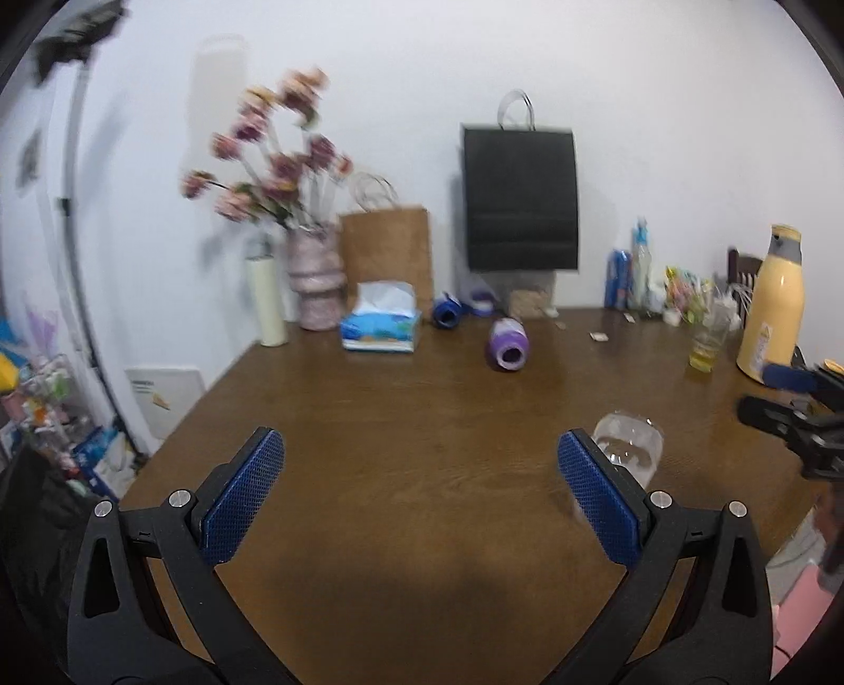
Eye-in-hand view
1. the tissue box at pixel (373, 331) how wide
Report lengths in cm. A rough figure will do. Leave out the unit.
7
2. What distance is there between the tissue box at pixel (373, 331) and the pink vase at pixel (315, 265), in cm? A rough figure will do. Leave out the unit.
21
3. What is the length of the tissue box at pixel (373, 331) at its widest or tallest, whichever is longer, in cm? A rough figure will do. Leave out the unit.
14
